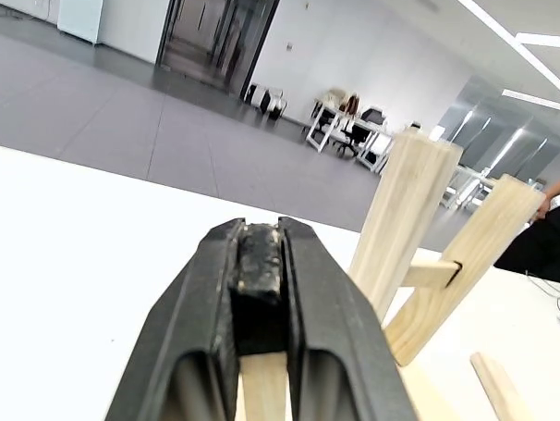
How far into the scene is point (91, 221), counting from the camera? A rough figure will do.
13 inches
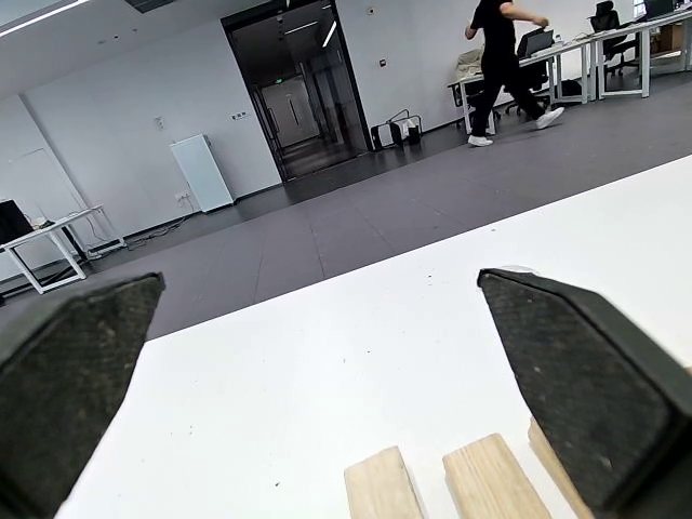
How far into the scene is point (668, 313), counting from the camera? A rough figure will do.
11 inches
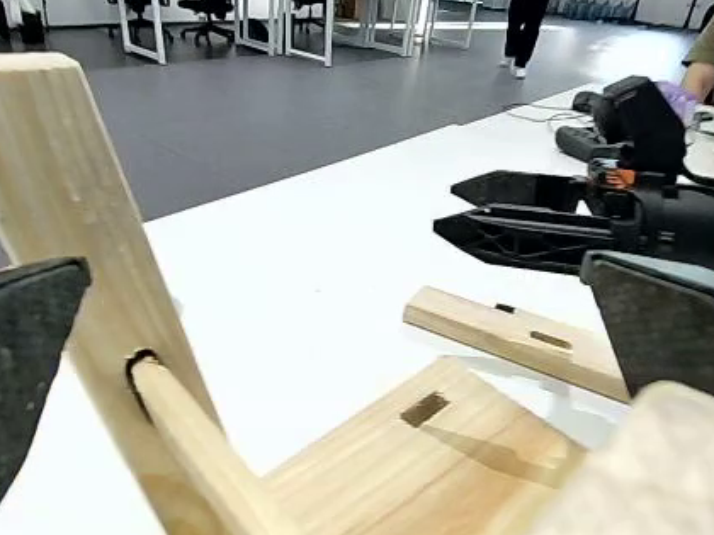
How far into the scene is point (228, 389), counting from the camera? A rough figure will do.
15 inches
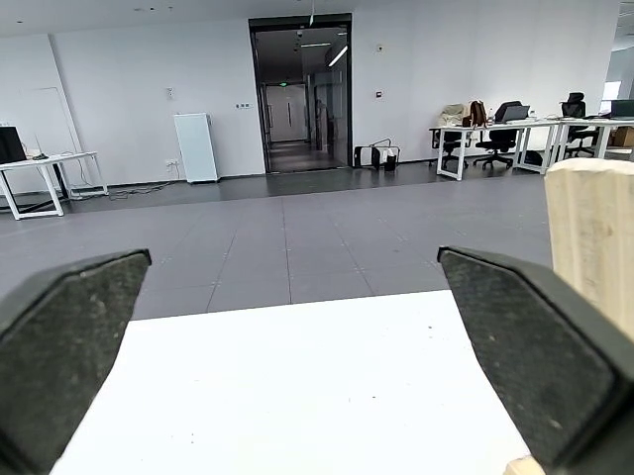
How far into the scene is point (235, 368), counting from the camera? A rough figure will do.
14 inches
